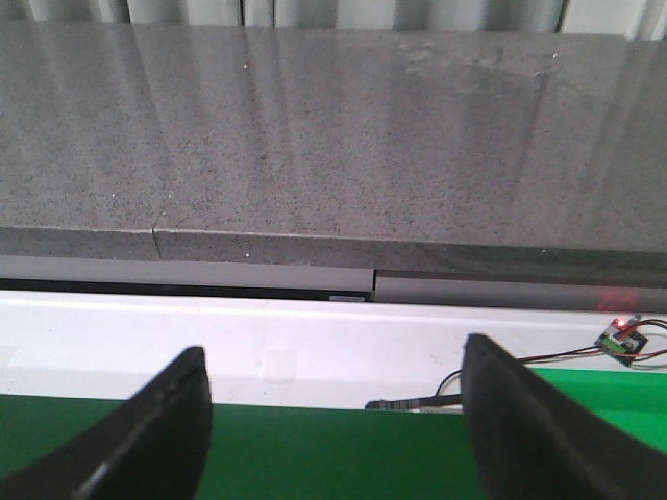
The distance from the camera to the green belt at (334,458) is thirty-six centimetres.
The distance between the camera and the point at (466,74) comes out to eighty-one centimetres.
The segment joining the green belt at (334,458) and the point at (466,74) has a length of sixty-four centimetres.
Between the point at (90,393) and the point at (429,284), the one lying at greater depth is the point at (429,284).
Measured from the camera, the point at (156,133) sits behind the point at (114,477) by fifty-nine centimetres.
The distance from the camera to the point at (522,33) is ninety-five centimetres.
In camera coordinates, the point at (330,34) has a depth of ninety-four centimetres.
